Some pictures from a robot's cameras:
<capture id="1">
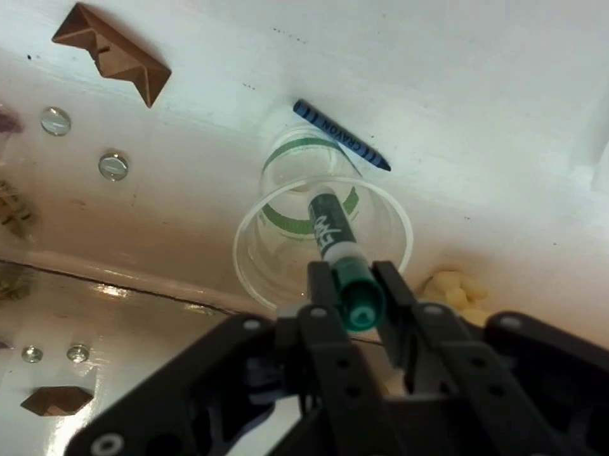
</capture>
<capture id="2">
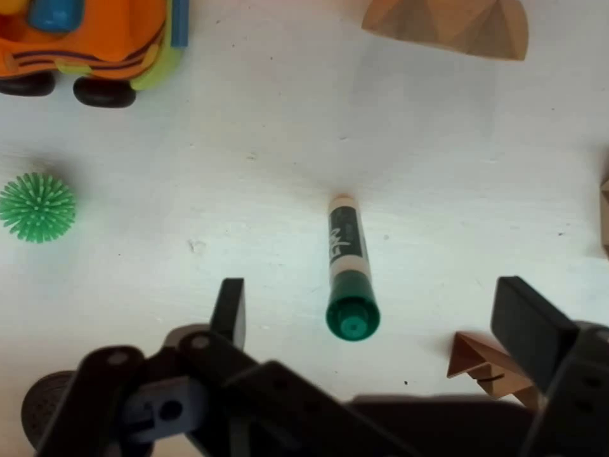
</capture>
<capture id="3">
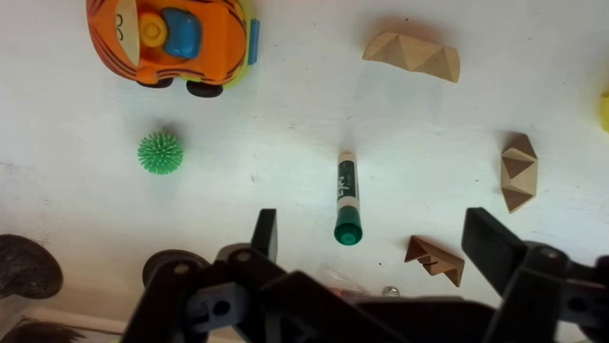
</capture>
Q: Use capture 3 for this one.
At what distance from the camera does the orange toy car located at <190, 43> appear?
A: about 23.7 cm
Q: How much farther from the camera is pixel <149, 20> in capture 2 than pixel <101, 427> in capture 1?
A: 10.6 cm
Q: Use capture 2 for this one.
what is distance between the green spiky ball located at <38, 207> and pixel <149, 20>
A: about 11.6 cm
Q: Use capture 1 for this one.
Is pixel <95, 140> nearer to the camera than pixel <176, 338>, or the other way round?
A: pixel <95, 140>
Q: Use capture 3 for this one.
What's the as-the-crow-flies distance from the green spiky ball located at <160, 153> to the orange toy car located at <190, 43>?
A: about 10.6 cm
